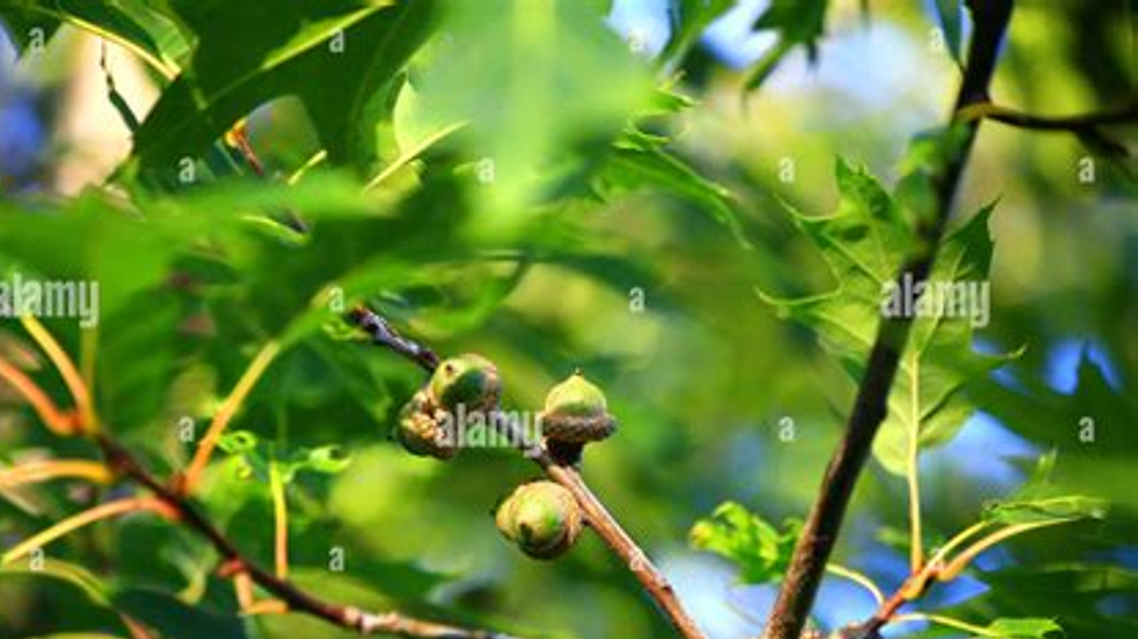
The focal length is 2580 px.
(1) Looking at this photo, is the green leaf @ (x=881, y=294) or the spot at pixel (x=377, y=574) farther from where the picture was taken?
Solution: Probably the spot at pixel (x=377, y=574).
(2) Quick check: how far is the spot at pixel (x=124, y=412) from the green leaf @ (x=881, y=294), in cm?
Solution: approx 16.3 centimeters
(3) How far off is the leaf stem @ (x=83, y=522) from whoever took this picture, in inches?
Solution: Estimated at 18.7 inches.
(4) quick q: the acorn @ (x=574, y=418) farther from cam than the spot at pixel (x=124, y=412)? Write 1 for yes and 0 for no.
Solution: 1
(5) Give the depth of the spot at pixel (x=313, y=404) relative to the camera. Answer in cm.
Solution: 58.5 centimeters.
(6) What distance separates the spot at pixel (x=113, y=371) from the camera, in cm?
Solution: 44.1 centimeters, roughly.
